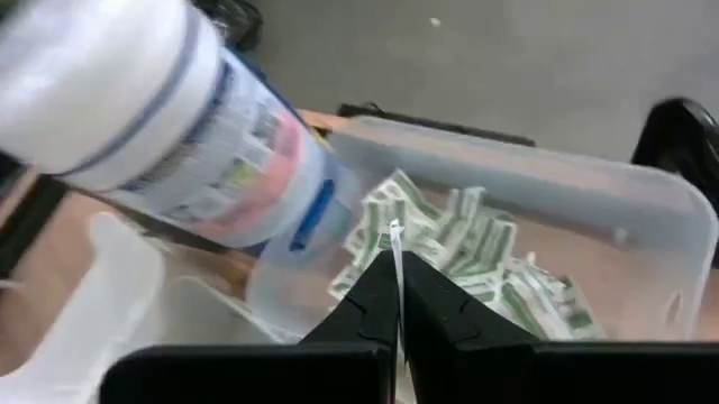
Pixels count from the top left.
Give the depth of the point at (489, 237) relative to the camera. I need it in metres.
I'd estimate 0.196 metres.
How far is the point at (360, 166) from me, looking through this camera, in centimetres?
Roughly 26.0 centimetres.
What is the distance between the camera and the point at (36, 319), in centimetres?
The camera is 43.7 centimetres from the point at (36, 319).
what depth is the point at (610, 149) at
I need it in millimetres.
That's 1061 millimetres.
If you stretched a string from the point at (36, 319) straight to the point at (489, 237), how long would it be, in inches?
roughly 21.3 inches
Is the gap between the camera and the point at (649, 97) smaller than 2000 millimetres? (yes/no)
yes
